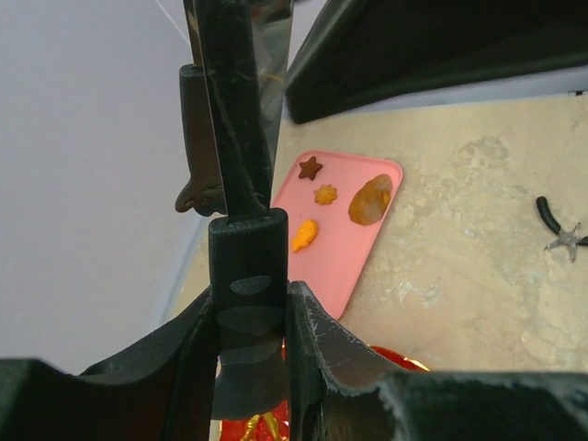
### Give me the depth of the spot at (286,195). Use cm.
76 cm

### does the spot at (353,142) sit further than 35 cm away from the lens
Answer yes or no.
Yes

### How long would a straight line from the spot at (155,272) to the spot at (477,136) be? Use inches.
24 in

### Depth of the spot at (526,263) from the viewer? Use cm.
53 cm

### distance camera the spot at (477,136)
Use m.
0.66 m

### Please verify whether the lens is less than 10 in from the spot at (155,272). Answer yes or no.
No

